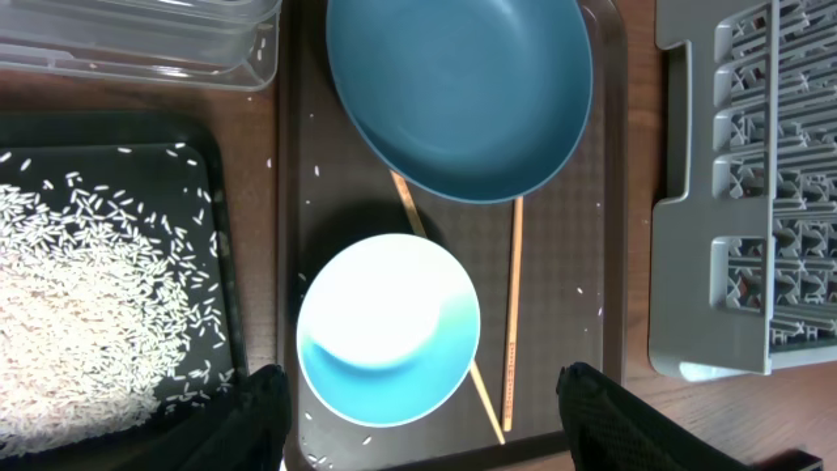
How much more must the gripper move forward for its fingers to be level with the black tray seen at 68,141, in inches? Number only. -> 6.4
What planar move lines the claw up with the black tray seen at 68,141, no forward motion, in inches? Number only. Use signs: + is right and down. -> (-7.8, -0.6)
